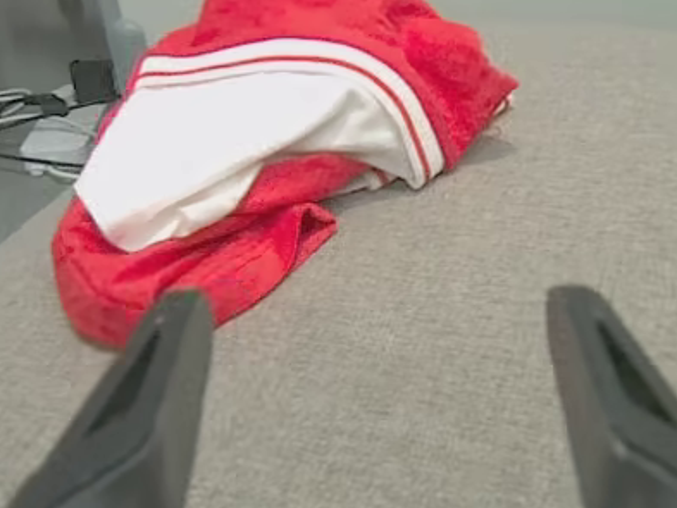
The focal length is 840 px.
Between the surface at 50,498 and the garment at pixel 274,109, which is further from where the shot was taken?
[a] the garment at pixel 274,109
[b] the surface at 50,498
[a]

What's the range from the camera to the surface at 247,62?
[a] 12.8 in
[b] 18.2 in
[a]

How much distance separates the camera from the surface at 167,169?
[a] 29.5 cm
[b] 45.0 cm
[a]

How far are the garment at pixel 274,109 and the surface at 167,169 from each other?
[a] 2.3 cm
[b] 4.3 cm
[b]

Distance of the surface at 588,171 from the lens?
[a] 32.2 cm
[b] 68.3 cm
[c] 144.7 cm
[a]

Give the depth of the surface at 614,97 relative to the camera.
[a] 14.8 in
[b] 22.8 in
[a]

